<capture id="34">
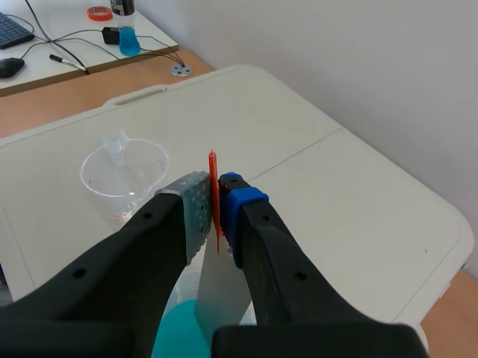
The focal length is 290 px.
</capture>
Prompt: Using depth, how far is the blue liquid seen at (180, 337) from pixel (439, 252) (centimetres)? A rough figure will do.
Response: 36 centimeters

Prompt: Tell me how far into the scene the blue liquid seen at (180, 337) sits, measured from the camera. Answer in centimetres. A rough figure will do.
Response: 29 centimeters

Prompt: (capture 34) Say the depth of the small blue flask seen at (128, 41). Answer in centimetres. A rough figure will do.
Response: 98 centimeters

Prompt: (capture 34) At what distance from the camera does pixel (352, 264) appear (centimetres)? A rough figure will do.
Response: 38 centimeters

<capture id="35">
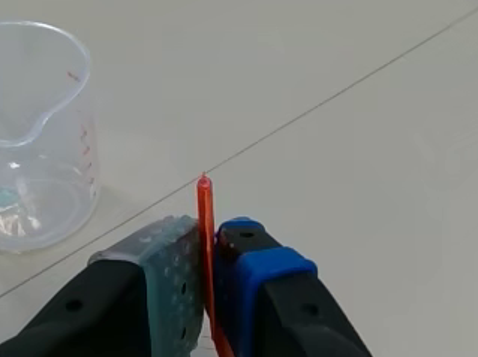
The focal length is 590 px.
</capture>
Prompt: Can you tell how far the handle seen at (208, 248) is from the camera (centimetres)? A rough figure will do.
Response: 12 centimeters

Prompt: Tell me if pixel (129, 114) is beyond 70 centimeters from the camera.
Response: No

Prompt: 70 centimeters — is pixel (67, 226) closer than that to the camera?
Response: Yes

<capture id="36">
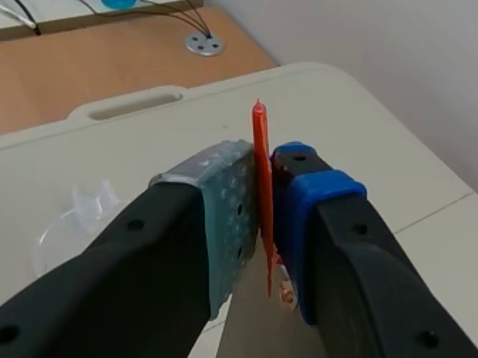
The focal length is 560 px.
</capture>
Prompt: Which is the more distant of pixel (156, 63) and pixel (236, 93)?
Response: Pixel (156, 63)

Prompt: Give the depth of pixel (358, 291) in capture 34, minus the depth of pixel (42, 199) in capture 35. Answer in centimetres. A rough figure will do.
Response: 8 centimeters

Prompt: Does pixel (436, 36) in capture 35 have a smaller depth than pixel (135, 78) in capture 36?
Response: Yes

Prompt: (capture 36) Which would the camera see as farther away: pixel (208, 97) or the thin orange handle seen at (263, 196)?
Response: Pixel (208, 97)

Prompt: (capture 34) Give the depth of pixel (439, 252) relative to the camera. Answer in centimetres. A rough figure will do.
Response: 41 centimeters

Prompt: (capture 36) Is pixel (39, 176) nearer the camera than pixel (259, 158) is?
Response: No

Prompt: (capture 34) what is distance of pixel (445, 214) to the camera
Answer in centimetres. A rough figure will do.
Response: 45 centimeters

